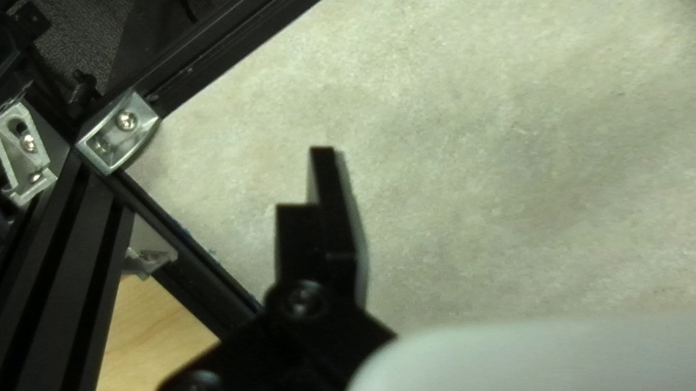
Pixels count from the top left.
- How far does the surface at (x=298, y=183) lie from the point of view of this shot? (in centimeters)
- 32.8 centimeters
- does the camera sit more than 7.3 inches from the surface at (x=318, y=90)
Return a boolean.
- true
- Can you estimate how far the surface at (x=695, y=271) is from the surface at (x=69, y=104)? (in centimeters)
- 32.6 centimeters
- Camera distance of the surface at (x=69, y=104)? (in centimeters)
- 30.2 centimeters
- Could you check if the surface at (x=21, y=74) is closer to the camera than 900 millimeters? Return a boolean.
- true
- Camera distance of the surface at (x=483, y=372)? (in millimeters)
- 79 millimeters
